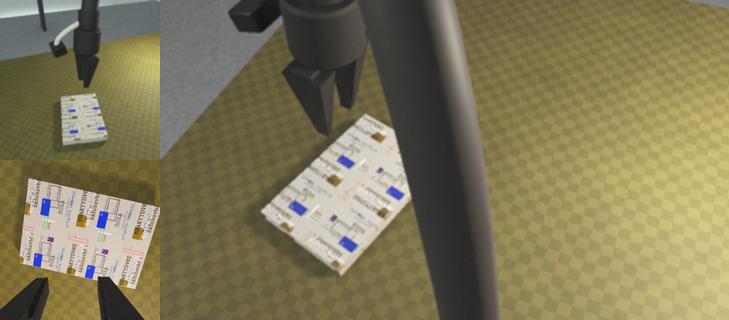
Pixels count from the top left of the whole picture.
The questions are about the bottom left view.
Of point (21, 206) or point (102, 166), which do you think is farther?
point (21, 206)

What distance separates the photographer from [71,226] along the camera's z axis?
25.8cm

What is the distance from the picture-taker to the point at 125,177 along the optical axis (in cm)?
25.1

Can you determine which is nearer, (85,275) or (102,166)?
(102,166)

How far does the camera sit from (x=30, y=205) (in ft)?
0.84

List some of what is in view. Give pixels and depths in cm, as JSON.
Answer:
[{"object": "book", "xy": [86, 233], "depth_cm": 25.8}]

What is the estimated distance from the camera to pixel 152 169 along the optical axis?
0.799 feet

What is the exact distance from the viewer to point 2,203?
281 mm

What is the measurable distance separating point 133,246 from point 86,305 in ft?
0.51

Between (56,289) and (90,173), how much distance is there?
0.23 metres

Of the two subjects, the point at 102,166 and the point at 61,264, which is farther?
the point at 61,264

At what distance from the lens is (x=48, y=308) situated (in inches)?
12.69

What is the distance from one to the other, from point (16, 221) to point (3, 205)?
1.43 inches

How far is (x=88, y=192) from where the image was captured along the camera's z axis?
243mm

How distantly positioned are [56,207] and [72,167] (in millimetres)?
72

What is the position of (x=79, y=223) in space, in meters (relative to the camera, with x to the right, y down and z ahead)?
(0.000, -0.027, 0.255)

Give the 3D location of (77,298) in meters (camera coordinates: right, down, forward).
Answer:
(-0.005, 0.117, 0.310)

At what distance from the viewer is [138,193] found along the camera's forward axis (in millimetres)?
254
